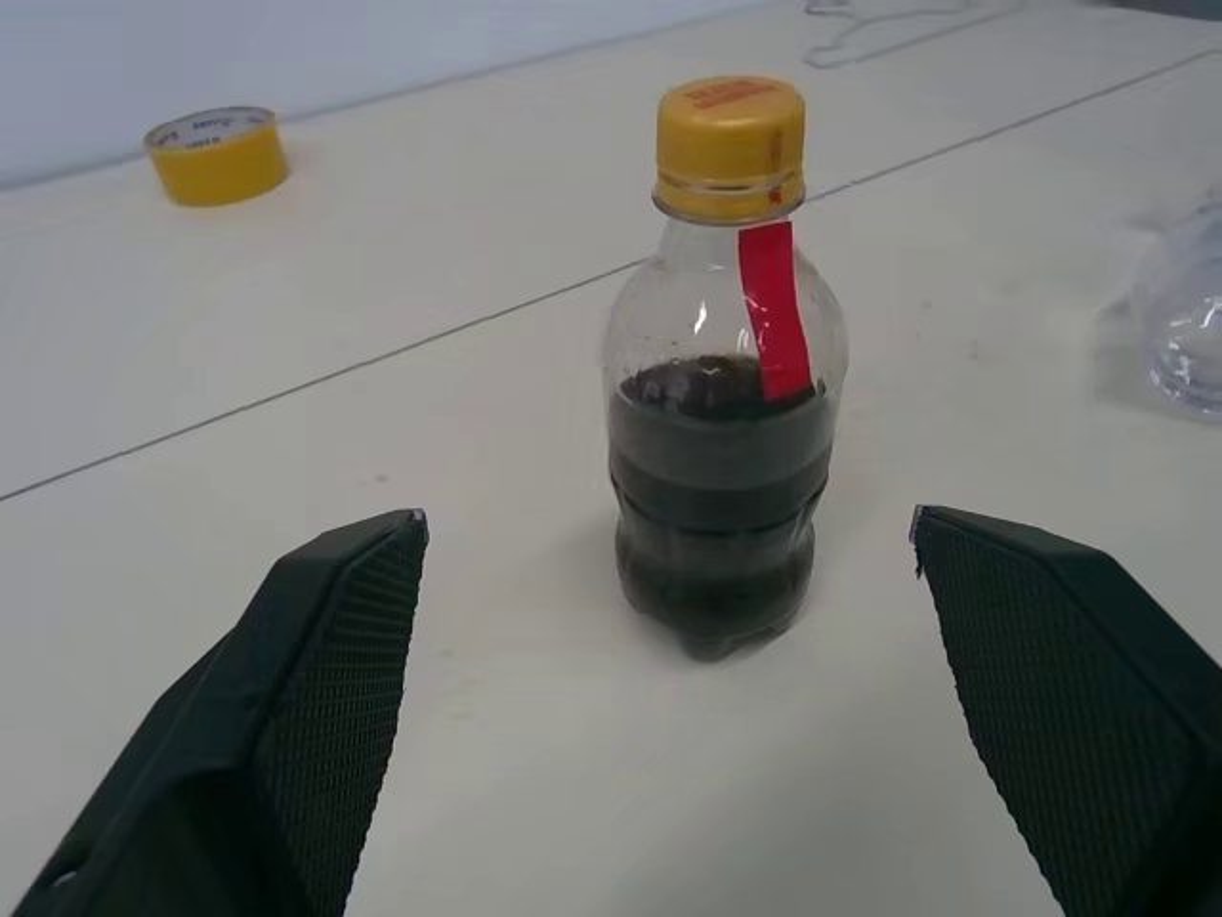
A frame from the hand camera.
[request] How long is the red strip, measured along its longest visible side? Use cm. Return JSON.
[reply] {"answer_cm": 3.6}
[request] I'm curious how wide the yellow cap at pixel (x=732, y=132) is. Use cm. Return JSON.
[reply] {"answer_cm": 2.7}
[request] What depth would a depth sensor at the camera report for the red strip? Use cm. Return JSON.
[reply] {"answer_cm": 14.7}
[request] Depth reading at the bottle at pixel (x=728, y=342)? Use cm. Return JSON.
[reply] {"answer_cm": 15.7}
